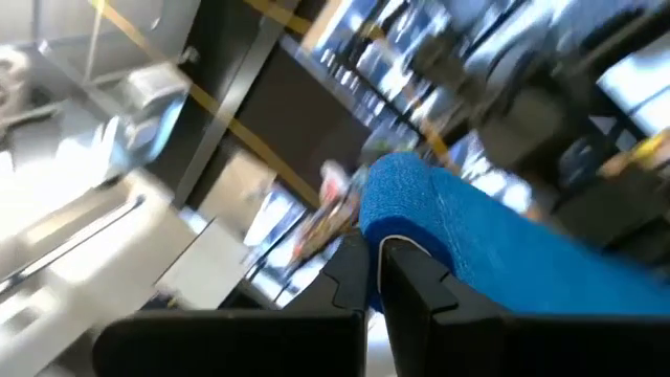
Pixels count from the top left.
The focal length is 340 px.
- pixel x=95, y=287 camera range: 378 cm
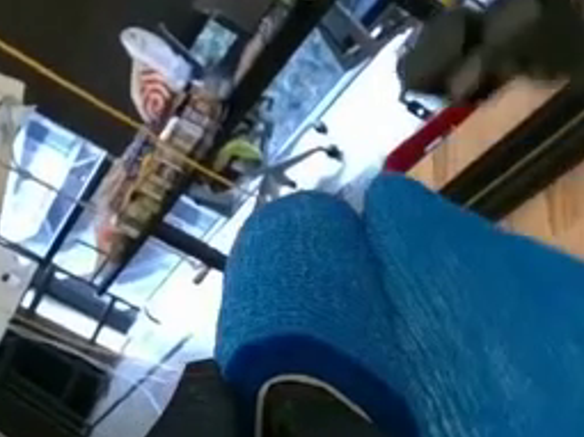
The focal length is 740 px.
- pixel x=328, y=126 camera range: 368 cm
